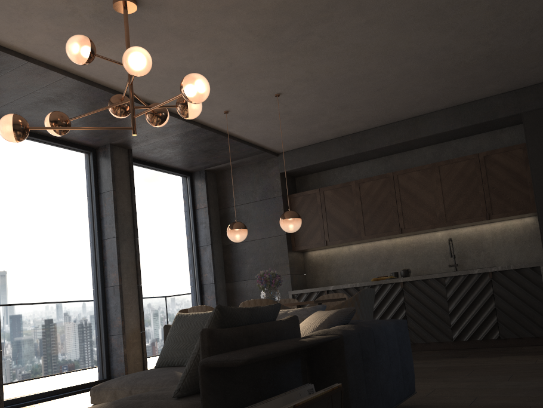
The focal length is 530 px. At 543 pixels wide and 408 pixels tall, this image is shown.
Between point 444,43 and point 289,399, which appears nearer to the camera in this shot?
point 289,399

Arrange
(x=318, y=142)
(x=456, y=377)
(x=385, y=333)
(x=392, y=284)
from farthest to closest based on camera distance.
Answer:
(x=318, y=142), (x=392, y=284), (x=456, y=377), (x=385, y=333)

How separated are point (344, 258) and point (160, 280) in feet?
8.94

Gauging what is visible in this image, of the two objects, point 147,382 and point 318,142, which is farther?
point 318,142

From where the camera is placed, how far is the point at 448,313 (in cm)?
643

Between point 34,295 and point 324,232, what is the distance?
3.94 meters

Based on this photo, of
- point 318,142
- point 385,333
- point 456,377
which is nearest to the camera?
point 385,333

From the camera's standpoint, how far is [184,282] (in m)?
7.93

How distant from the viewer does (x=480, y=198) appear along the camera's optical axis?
665cm

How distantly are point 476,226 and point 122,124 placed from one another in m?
4.66

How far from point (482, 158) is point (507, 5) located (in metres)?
2.51

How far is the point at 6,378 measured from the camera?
5.33 meters

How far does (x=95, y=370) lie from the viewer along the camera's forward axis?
6.25m

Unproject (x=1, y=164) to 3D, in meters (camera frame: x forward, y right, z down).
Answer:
(5.80, -2.91, -0.42)

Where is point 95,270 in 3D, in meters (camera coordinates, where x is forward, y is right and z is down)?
(6.57, -2.20, 0.83)

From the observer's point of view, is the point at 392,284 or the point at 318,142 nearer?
the point at 392,284

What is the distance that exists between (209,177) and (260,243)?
1.38 metres

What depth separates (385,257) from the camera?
7558 millimetres

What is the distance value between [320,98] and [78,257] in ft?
11.3

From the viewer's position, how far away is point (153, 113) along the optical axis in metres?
4.27

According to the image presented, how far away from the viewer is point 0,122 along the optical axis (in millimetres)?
3553

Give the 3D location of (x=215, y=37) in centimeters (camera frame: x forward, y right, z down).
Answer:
(461, -47, -140)

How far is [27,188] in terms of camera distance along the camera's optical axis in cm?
601
